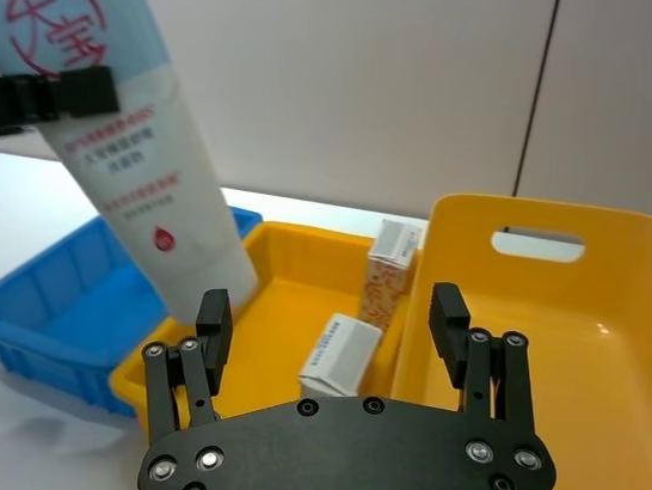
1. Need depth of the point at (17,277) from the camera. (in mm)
422 millimeters
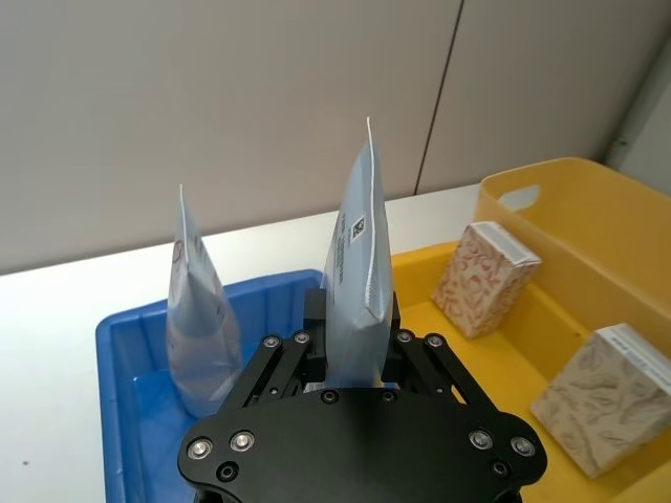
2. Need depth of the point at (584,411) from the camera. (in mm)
308 millimeters
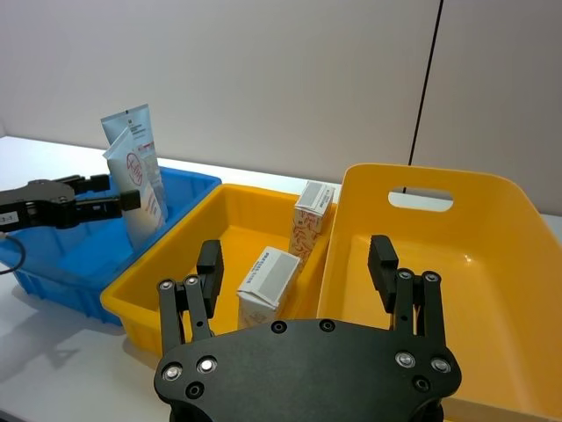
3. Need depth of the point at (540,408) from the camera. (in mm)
285 millimeters
